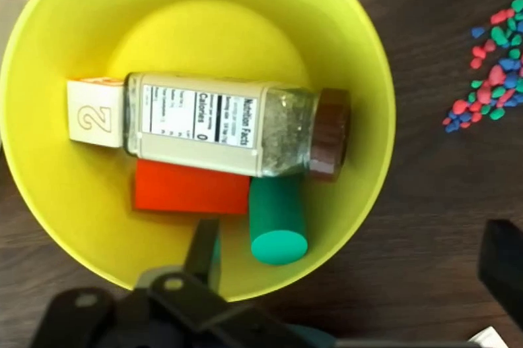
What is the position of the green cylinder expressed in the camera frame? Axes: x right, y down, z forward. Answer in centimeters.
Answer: 0.9, 1.8, 23.9
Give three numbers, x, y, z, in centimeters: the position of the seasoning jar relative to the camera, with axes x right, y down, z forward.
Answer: -0.6, -2.5, 22.2
